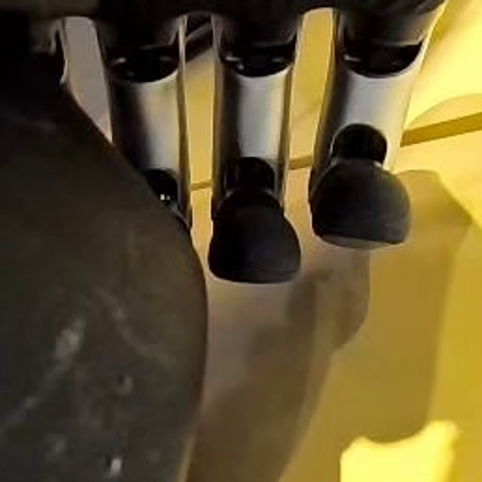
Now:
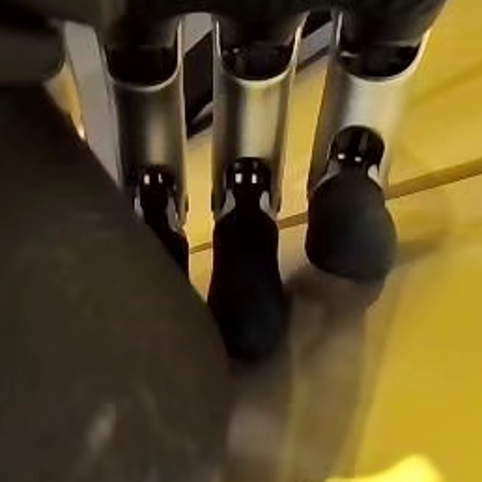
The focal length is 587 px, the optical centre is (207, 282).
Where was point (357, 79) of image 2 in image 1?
on the gripper
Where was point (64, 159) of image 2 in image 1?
on the gripper
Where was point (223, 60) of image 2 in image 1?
on the gripper
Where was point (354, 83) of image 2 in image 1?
on the gripper
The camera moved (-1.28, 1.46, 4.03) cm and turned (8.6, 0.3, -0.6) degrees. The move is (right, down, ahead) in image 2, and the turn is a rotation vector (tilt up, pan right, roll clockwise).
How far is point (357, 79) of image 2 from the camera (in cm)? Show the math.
Same point in image 1: it moves with the camera, so can't triangulate
Depth by eye ≈ 11.1 cm
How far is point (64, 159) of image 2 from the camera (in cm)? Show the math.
Same point in image 1: it moves with the camera, so can't triangulate
Depth by eye ≈ 6.9 cm
